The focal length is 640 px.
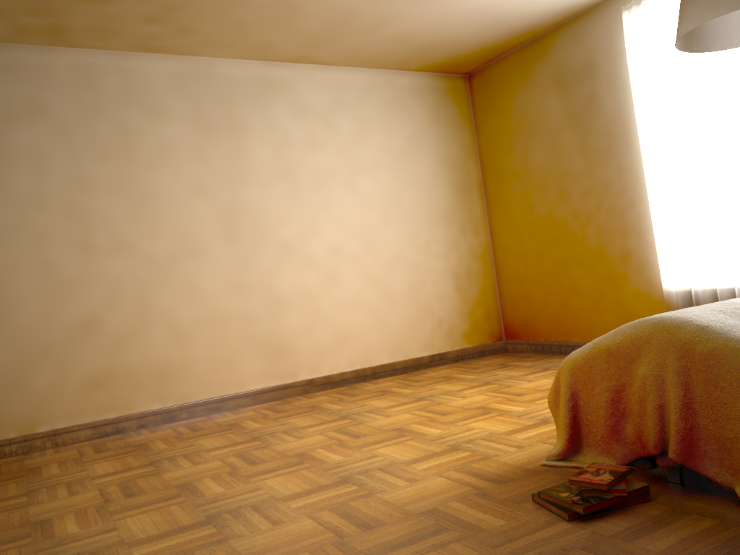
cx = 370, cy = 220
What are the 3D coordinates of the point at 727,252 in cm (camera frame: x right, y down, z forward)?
(207, 19, 370)

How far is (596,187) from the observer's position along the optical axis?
4.58 m

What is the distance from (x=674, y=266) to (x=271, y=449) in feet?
8.72

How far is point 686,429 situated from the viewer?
6.21 ft

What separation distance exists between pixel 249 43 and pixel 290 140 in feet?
2.51

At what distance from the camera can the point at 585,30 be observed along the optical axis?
4.58m

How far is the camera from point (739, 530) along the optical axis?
161 cm

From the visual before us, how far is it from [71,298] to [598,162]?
3.64 m

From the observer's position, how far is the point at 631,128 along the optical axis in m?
4.30

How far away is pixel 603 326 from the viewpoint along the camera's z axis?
4.60 m

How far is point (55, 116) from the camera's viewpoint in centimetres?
404

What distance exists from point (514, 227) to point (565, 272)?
2.09 ft

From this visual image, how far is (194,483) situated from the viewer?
8.64 ft

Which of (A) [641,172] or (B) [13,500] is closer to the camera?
(B) [13,500]

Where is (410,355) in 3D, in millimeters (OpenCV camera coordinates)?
(323, 1069, 5050)

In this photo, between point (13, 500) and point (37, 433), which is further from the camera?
point (37, 433)

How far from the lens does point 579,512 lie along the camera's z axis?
1778 millimetres

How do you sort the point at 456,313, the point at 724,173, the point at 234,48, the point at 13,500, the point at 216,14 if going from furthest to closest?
the point at 456,313
the point at 234,48
the point at 216,14
the point at 724,173
the point at 13,500

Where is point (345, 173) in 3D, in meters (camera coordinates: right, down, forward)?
(-0.19, -0.36, 5.00)

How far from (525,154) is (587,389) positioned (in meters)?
3.16

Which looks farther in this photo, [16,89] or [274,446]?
[16,89]

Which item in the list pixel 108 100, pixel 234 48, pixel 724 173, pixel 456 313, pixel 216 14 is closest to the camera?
pixel 724 173

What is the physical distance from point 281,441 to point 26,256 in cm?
197
